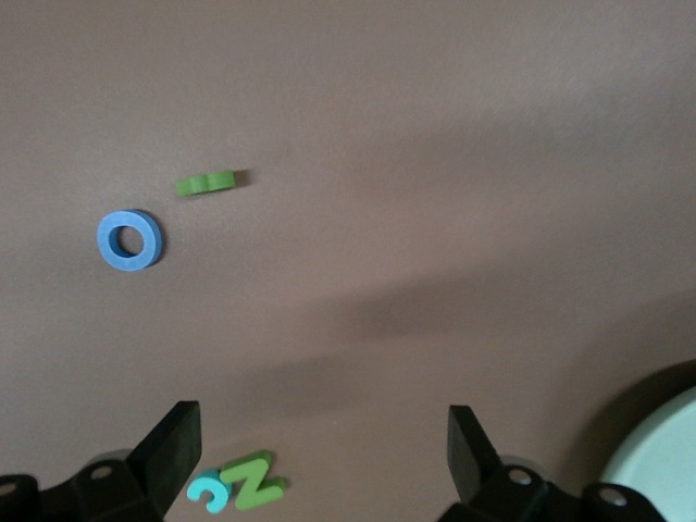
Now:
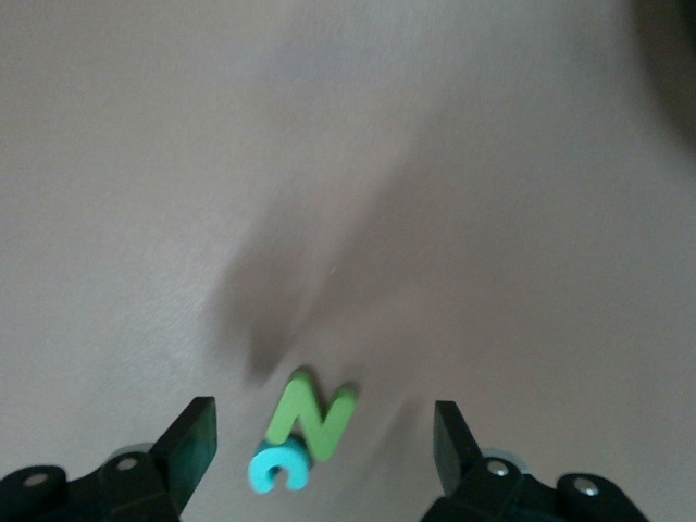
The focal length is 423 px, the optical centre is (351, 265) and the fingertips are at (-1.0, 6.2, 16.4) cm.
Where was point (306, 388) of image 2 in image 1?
[266, 467]
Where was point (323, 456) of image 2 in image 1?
[240, 506]
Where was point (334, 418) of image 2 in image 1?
[265, 493]
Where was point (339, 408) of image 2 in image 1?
[272, 490]
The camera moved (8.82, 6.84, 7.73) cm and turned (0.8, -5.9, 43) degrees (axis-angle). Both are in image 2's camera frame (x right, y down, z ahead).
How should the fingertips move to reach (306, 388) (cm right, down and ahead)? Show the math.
Same point in image 1: (266, 467)
Lens distortion: small
Corrected for the turn = (266, 467) rotated by (-0.8, 5.9, -43) degrees = (470, 463)
Shift in x = 470 - 306 = 164 px
Pixels from centre = 470 - 351 = 119 px
Depth = (focal length * move right - pixels from centre * move ahead) / shift = (423 * 8.82 - 119 * 7.73) / 164 = (3730.86 - 919.87) / 164 = 2810.99 / 164 = 17.1 cm
Right of the camera = (x - centre x) * depth / focal length = (306 - 351) * 17.1 / 423 = -1.8 cm
Down from the camera = (y - centre y) * depth / focal length = (388 - 265) * 17.1 / 423 = 5.0 cm
Offset = (right, down, depth) - fingertips = (-1.8, 5.0, 17.1) - (-1.0, 6.2, 16.4) = (-0.8, -1.2, 0.7) cm
Between the fingers? maybe
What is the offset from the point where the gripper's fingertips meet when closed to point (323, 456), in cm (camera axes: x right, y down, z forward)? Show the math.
Same point in image 1: (240, 506)
Lens distortion: small
Corrected for the turn = (240, 506) rotated by (-0.8, 5.9, -43) degrees = (477, 509)
Shift in x = 477 - 323 = 154 px
Pixels from centre = 477 - 351 = 126 px
Depth = (focal length * move right - pixels from centre * move ahead) / shift = (423 * 8.82 - 126 * 7.73) / 154 = (3730.86 - 973.98) / 154 = 2756.88 / 154 = 17.9 cm
Right of the camera = (x - centre x) * depth / focal length = (323 - 351) * 17.9 / 423 = -1.2 cm
Down from the camera = (y - centre y) * depth / focal length = (456 - 265) * 17.9 / 423 = 8.1 cm
Offset = (right, down, depth) - fingertips = (-1.2, 8.1, 17.9) - (-1.0, 6.2, 16.4) = (-0.2, 1.9, 1.5) cm
Between the fingers? no
